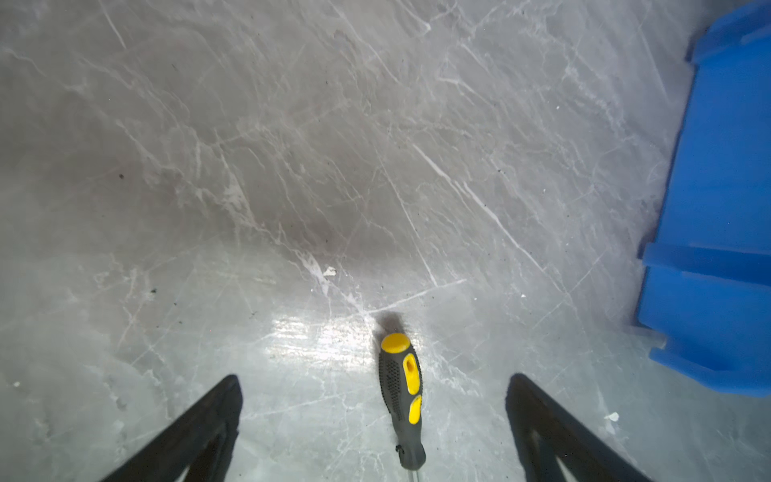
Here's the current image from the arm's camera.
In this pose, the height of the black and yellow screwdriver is 2.4cm.
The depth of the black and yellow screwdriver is 15.8cm.
